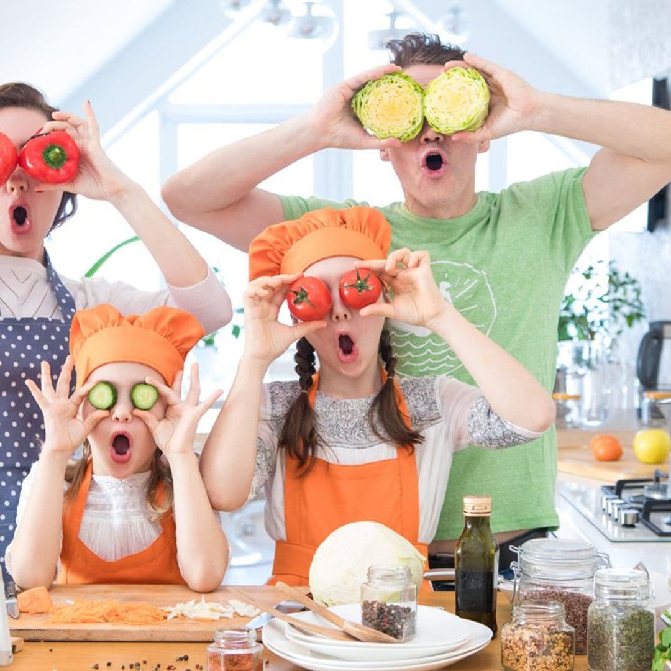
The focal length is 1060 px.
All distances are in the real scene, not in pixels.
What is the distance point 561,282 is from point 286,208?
1.93 feet

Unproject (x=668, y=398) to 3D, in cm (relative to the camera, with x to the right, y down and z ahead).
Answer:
(107, 20, 339)

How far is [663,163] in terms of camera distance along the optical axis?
6.65 feet

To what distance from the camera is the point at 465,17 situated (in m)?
5.93

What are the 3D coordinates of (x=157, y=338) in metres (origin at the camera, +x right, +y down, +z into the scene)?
(-0.32, 0.01, 1.92)

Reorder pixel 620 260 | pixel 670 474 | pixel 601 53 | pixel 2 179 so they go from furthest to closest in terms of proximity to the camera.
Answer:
pixel 601 53 → pixel 620 260 → pixel 670 474 → pixel 2 179

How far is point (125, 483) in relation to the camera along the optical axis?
6.37 ft

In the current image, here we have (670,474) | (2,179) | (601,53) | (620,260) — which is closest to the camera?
(2,179)

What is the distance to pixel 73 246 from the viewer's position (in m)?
8.00

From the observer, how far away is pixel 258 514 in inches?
224

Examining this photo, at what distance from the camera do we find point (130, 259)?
8.17m

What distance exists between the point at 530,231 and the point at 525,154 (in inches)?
243

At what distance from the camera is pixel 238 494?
183cm

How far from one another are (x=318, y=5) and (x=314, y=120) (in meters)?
3.41

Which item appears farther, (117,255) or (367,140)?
(117,255)

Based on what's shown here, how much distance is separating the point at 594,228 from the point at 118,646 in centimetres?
127

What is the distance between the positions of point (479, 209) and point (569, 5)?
502 cm

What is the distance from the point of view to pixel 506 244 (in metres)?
2.12

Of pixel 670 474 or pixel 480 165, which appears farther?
pixel 480 165

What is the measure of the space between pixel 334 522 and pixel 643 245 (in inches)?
139

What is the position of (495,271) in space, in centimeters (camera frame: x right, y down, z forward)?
(32, -13, 210)

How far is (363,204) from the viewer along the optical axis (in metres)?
2.17

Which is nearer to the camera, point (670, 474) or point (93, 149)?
point (93, 149)
